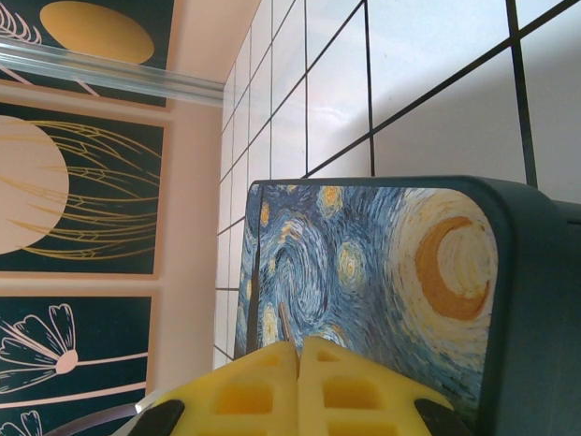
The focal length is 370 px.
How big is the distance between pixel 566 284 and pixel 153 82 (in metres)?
0.823

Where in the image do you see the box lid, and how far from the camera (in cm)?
(384,267), 9.0 cm

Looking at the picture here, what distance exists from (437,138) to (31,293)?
0.721 meters

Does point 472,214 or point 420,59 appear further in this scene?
point 420,59

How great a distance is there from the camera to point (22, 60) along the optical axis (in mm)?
681

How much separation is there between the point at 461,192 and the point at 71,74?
2.735ft

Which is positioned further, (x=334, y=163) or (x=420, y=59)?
(x=334, y=163)

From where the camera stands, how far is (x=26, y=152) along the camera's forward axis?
0.676 m

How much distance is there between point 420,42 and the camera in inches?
7.82

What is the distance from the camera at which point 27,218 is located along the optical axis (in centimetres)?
65.9

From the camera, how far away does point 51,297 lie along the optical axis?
0.651 metres

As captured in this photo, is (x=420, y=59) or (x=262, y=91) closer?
(x=420, y=59)

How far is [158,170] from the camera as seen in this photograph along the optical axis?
75.7 centimetres

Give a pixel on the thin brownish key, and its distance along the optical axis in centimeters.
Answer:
[284, 321], 14.8 centimeters

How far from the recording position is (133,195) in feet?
2.398

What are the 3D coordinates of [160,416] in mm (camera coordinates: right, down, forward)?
(-21, 32, 58)

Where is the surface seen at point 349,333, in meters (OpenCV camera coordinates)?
(0.016, 0.032, 0.103)

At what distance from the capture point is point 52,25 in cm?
63.1
